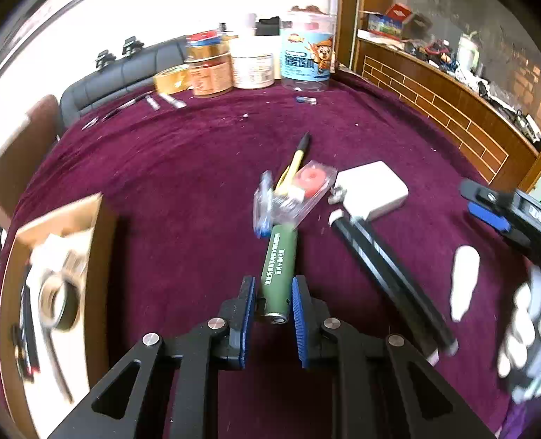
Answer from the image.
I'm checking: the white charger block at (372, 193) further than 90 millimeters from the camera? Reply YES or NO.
YES
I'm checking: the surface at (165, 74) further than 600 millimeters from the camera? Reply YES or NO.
NO
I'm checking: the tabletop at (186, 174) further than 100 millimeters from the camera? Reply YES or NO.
YES
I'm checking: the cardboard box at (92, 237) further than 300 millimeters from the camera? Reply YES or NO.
NO
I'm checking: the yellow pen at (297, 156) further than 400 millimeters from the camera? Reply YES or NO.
NO
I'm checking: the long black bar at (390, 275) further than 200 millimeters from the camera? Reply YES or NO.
NO
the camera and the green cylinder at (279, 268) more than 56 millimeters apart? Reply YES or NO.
YES
